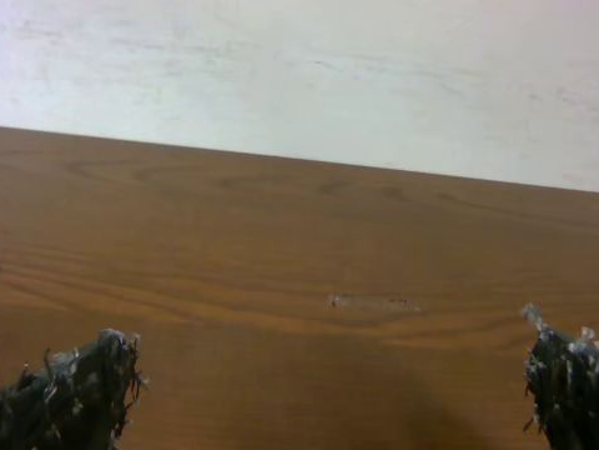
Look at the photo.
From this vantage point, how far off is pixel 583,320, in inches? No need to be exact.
14 inches.
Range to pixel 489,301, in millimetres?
The camera is 373 millimetres from pixel 489,301.
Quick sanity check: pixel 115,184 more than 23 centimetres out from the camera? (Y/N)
Y
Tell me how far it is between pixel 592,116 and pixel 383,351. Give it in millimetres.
~495 millimetres
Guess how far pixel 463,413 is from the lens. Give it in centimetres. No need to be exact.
About 27 centimetres.
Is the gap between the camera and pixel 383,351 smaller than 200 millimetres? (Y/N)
N
